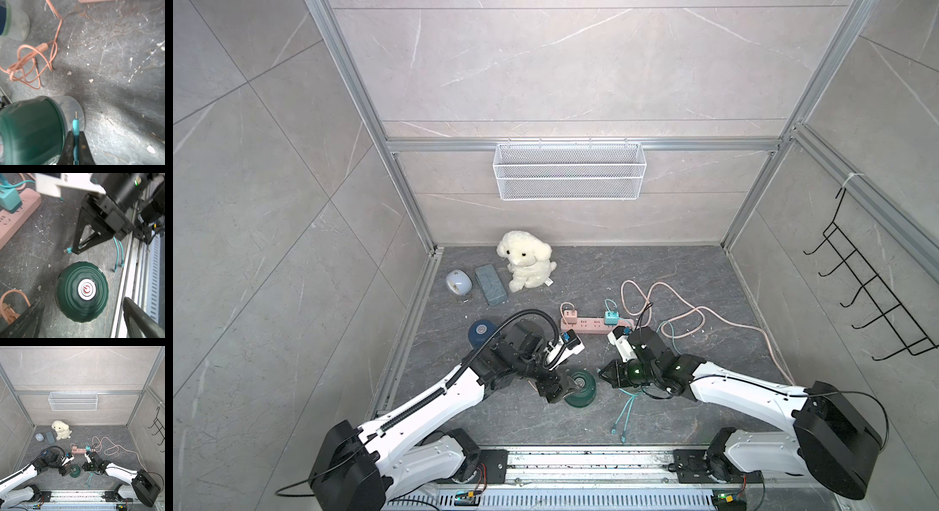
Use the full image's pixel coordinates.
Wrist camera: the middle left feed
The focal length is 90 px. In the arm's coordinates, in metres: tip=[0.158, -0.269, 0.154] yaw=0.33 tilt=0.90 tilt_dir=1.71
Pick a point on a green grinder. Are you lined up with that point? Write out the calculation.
Green grinder: pixel (81, 291)
Going straight down, the gripper lands at: (78, 302)
Offset right in the picture ≈ 0.003 m
Offset up in the picture ≈ 0.012 m
Picture right, in the arm's axes = (cos(yaw), sin(yaw)) = (cos(0.33), sin(0.33)) = (0.946, 0.324)
Picture up, in the arm's axes = (-sin(yaw), cos(yaw)) = (-0.324, 0.946)
Move = offset right × picture right + offset up × picture up = 0.003 × (0.946, 0.324) + 0.012 × (-0.324, 0.946) = (-0.001, 0.012) m
Target = tip + move = (0.158, -0.269) + (-0.001, 0.012) = (0.157, -0.257) m
Distance to move = √((-0.001)² + 0.012²) = 0.012 m
Lined up (within 0.02 m)? 0.012 < 0.02, so yes
